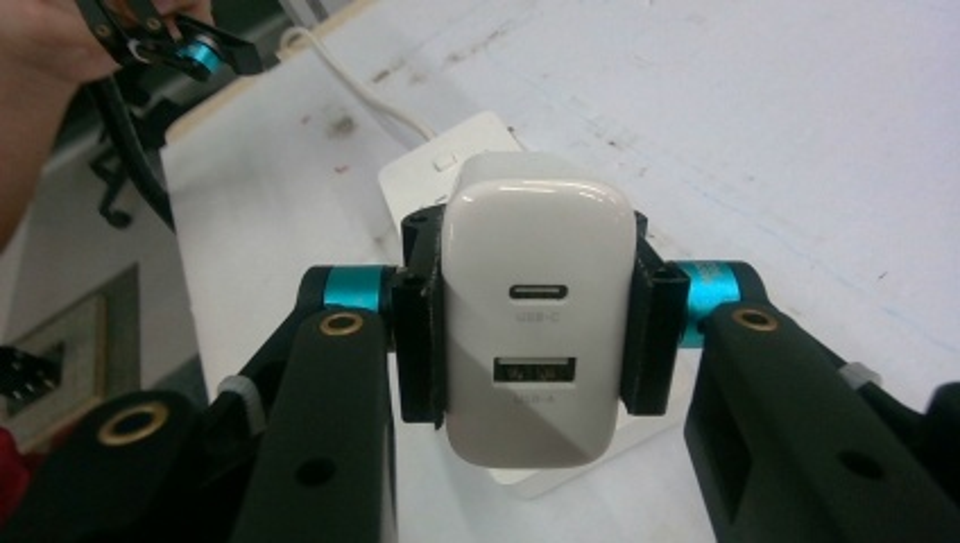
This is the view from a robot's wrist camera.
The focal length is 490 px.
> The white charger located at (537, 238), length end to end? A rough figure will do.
0.06 metres
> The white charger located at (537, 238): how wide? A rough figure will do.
0.03 metres
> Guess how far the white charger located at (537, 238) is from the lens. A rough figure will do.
0.09 metres
